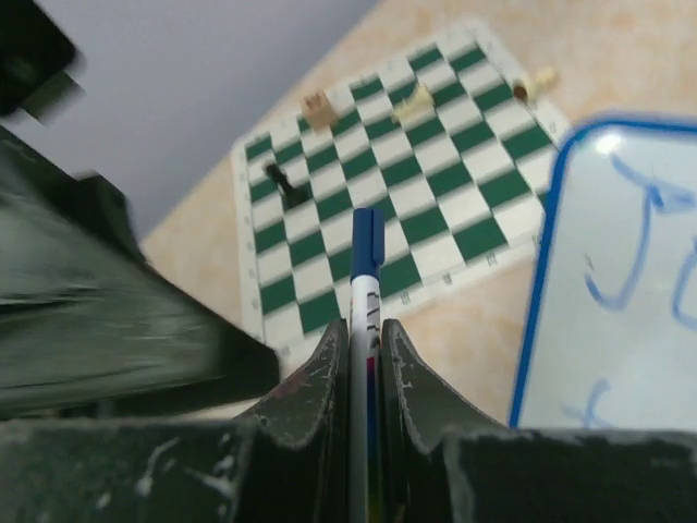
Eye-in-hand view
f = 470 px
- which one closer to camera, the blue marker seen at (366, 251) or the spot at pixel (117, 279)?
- the spot at pixel (117, 279)
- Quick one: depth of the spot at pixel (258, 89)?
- roughly 654 millimeters
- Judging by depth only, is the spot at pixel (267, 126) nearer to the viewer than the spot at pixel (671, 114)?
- no
